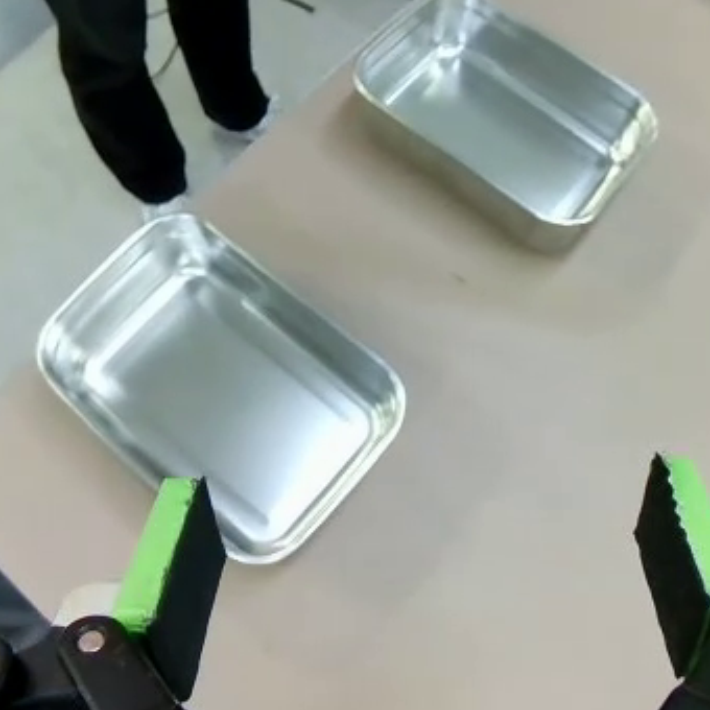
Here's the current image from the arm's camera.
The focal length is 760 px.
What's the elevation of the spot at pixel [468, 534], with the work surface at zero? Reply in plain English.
Measured up from the work surface, the spot at pixel [468, 534] is at 0.000 m.
